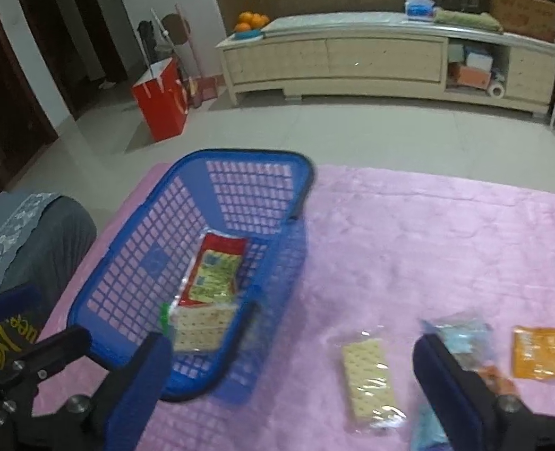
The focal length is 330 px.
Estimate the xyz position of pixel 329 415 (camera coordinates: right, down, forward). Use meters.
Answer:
(0.049, 0.181, 0.271)

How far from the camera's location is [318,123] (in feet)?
4.778

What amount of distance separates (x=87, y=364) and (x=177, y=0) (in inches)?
81.48

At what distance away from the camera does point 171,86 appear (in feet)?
5.220

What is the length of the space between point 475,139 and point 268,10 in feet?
4.423

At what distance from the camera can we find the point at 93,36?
2711 millimetres

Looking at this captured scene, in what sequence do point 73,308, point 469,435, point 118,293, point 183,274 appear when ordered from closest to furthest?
point 469,435 → point 73,308 → point 118,293 → point 183,274

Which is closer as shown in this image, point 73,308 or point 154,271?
point 73,308

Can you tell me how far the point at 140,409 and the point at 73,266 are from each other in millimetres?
780

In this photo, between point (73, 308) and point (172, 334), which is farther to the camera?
point (172, 334)

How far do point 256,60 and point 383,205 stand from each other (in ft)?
4.536

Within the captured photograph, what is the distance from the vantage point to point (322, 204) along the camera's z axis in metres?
0.467

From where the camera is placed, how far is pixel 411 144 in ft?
4.024

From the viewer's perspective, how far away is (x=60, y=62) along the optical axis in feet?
9.625

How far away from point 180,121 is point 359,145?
3.271ft

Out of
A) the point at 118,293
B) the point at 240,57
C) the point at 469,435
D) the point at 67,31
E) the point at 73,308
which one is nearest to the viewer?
the point at 469,435

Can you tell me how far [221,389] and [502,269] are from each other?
346 mm

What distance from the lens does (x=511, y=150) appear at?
109.9 cm

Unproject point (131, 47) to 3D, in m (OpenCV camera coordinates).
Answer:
(-1.573, -1.928, 2.873)

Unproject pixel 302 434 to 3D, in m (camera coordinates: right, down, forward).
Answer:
(0.022, 0.198, 0.263)

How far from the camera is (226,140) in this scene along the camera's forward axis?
1529mm

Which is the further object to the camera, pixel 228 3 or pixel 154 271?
pixel 228 3

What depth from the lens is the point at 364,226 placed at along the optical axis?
16.64 inches
